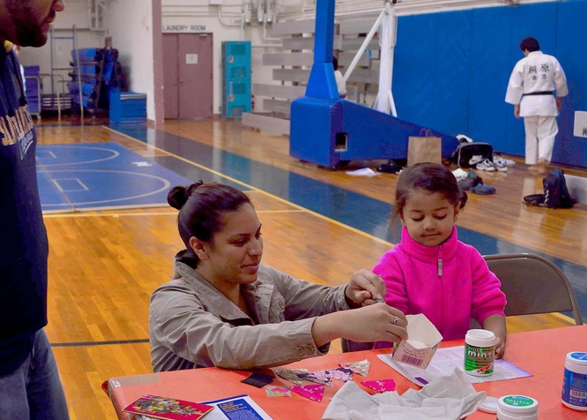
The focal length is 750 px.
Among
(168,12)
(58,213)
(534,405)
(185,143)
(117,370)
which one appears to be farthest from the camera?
(168,12)

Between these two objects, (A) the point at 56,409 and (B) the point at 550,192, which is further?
(B) the point at 550,192

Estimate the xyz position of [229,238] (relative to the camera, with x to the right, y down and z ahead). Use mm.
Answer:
(-186, 83, 2189)

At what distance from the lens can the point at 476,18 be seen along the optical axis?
12.1 m

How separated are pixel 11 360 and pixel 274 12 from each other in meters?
18.4

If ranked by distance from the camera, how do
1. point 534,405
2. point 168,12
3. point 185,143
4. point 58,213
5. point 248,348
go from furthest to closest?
point 168,12, point 185,143, point 58,213, point 248,348, point 534,405

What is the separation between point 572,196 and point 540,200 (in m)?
0.35

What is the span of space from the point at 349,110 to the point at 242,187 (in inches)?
82.1

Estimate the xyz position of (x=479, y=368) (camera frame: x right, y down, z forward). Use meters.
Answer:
(0.46, 0.40, 1.94)

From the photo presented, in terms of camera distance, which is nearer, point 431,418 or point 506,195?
point 431,418

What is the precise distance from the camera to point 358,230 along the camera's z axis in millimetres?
6934

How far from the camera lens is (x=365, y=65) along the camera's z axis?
50.0ft

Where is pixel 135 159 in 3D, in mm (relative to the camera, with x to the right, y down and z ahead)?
(-2407, -771, 11333)

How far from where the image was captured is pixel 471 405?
1605mm

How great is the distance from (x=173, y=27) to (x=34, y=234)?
59.2 feet

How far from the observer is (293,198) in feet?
27.8

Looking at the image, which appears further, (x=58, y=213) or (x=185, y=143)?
(x=185, y=143)

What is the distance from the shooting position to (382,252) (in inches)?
242

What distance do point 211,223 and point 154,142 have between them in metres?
11.7

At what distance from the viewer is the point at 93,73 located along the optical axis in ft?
61.7

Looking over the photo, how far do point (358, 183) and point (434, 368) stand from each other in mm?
7570

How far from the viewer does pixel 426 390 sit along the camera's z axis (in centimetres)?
171

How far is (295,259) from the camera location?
5932 mm
